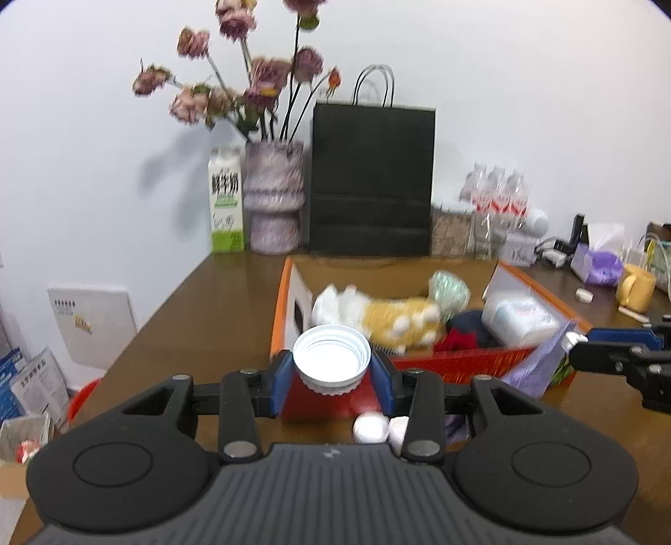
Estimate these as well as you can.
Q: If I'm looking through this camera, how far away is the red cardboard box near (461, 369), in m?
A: 0.233
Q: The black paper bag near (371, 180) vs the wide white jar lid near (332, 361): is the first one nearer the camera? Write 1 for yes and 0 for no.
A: 0
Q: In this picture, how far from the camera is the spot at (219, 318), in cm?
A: 40.8
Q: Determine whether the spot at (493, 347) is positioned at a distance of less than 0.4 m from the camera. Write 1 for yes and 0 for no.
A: 1
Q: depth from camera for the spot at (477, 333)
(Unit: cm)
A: 33.1
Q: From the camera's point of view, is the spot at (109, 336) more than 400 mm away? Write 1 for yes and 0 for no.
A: 1
